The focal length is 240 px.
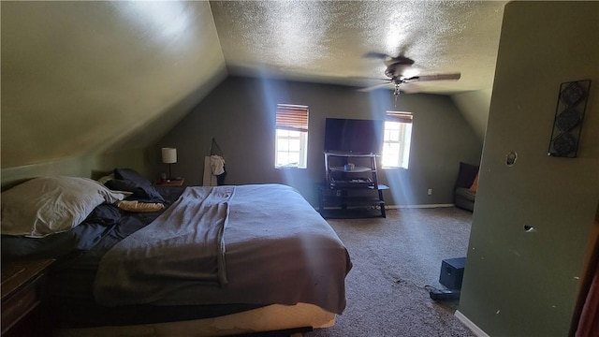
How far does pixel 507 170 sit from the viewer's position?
1576 mm

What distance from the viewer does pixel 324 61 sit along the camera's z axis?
2.78 m

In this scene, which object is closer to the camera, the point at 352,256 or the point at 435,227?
the point at 352,256

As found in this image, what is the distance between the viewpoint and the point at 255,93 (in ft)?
13.0

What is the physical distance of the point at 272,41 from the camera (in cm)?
221

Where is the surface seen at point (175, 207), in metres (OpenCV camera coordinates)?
(-1.08, 0.34, 2.13)

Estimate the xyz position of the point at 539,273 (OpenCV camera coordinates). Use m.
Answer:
(1.37, 0.60, 1.39)

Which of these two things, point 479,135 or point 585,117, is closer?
point 585,117

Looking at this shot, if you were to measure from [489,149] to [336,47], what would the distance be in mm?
1525

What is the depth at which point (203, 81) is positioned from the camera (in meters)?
2.97

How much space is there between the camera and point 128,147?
3045mm

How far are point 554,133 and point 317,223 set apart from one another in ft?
4.83

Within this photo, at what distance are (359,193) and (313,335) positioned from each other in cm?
316

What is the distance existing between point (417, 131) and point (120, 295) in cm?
485

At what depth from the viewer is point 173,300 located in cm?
139

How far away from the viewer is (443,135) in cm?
478

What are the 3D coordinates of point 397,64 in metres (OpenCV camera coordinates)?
(1.03, -1.09, 2.56)

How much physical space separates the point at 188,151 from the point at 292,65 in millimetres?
2146

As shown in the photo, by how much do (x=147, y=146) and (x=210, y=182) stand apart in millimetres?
1035

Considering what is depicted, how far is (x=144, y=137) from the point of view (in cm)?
312

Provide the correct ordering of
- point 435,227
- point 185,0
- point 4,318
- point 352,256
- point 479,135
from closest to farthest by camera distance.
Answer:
point 4,318 < point 185,0 < point 352,256 < point 435,227 < point 479,135

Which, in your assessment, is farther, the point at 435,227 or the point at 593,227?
the point at 435,227

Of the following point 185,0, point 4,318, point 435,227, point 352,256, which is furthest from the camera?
point 435,227
